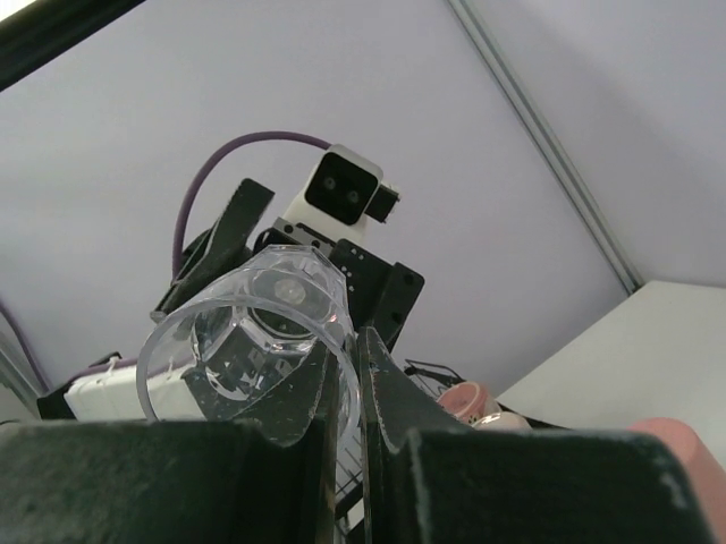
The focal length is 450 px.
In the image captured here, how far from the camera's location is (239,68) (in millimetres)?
773

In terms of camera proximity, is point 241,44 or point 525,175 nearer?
point 241,44

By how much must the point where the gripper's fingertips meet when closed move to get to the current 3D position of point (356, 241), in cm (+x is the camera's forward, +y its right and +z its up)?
(15.8, 0.0, 4.3)

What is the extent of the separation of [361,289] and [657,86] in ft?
1.802

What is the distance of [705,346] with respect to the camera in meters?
0.602

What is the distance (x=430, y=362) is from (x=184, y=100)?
0.650 m

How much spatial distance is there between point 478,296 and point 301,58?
54.3 cm

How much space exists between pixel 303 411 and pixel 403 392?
22mm

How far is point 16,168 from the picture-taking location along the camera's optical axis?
74.6cm

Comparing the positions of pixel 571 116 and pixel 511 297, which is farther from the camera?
pixel 511 297

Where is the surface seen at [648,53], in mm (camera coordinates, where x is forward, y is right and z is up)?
(557, 362, 282)

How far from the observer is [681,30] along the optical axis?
1.658 feet

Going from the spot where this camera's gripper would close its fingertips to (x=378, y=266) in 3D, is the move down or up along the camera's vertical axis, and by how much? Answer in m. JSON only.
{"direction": "up", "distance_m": 0.026}

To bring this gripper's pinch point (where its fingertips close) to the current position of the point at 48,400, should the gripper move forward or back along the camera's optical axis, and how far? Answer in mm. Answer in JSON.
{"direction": "forward", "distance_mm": 304}

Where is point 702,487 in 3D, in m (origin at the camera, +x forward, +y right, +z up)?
(0.302, 0.234, -0.146)

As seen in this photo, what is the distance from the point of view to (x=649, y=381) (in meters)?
0.608

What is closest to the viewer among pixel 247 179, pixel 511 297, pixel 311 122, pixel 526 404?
pixel 247 179

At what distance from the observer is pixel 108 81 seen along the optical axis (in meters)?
0.751

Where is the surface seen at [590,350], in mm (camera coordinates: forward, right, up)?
(756, 390, -128)

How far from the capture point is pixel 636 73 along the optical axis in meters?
0.588

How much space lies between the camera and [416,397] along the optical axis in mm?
89

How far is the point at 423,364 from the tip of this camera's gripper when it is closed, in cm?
71.6

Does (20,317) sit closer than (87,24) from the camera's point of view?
No

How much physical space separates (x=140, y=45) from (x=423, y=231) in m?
0.590

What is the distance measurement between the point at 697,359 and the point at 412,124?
57.6 cm

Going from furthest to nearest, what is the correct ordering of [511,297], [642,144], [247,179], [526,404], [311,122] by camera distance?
[511,297]
[311,122]
[526,404]
[642,144]
[247,179]

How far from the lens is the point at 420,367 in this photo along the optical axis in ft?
2.747
